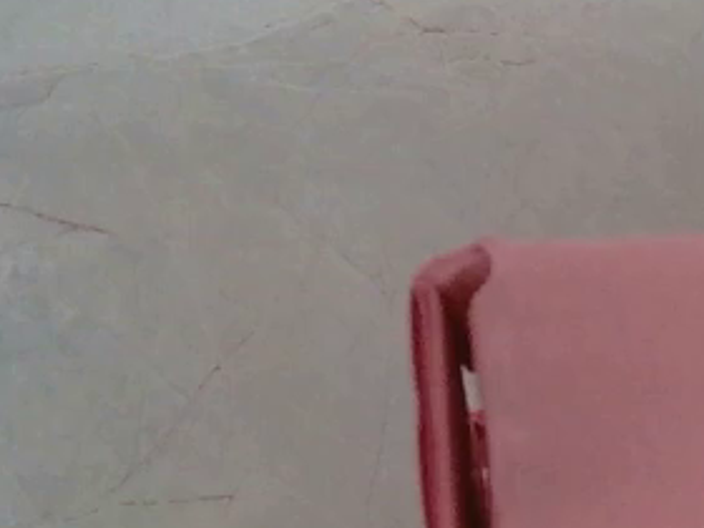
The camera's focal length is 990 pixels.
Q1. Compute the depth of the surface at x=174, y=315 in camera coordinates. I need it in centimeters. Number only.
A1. 15.6

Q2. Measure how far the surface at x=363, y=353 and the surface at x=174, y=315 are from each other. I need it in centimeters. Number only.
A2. 2.9

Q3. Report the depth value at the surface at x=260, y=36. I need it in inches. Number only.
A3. 6.7

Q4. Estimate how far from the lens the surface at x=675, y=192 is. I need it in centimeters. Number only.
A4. 15.3

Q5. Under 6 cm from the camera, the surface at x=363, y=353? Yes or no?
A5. No.

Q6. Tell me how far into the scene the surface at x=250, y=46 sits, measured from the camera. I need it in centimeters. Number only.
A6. 17.0

